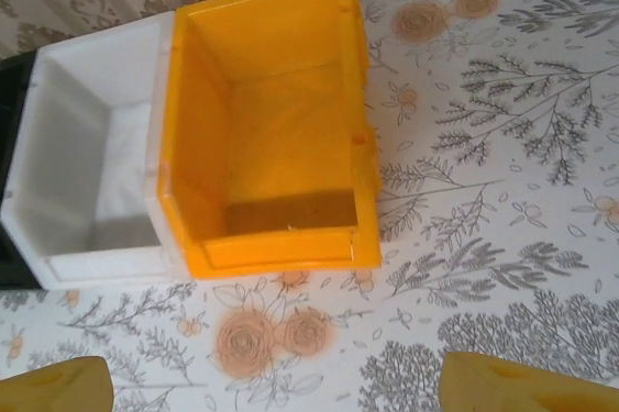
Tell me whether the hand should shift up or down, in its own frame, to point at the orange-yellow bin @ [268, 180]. Down.
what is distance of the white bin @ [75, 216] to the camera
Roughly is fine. Around 338 millimetres.
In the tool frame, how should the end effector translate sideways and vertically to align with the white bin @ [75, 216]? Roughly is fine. Left 154 millimetres / down 76 millimetres.
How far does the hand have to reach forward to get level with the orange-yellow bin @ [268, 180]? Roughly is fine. Around 226 millimetres.
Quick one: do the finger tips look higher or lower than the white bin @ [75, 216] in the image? Lower.
